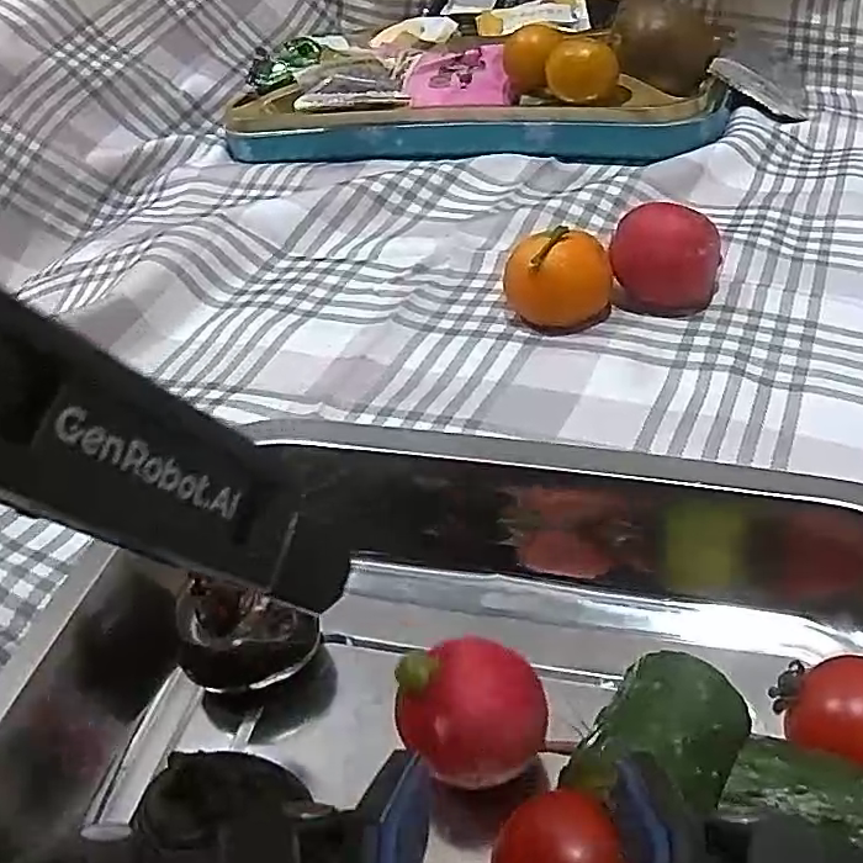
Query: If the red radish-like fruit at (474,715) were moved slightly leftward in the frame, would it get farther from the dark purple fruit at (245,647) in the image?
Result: No
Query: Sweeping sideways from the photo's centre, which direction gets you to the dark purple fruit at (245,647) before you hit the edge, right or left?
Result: Left
